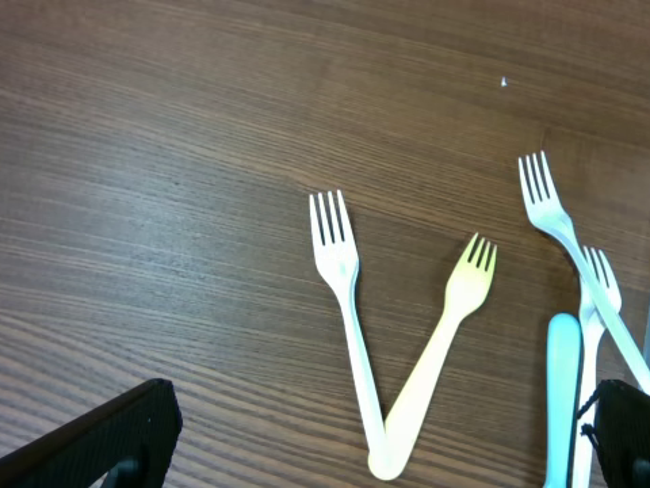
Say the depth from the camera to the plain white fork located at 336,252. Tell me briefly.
Approximately 27.5 cm.
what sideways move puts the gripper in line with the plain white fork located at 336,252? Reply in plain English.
For the plain white fork located at 336,252: 3.3 cm to the left.
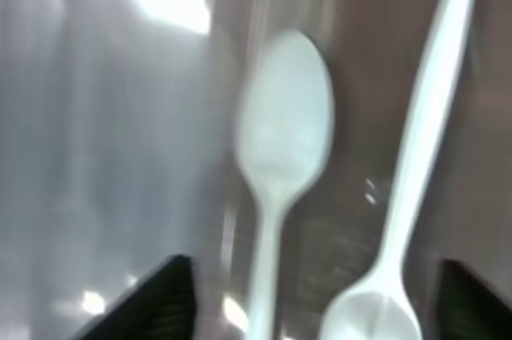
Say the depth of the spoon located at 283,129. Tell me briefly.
Approximately 19.1 cm.
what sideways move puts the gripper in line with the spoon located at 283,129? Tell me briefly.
For the spoon located at 283,129: 1.3 cm to the left.
